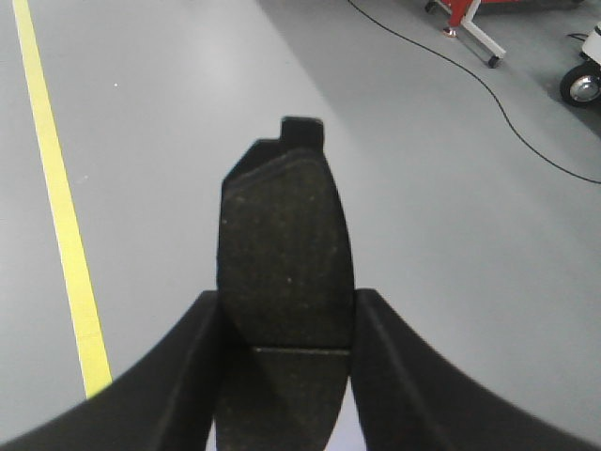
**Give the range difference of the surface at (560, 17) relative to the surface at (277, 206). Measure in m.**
2.58 m

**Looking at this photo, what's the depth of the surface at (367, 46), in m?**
2.16 m

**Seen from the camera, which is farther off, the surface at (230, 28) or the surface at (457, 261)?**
the surface at (230, 28)

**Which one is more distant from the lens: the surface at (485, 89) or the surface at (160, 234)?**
the surface at (485, 89)

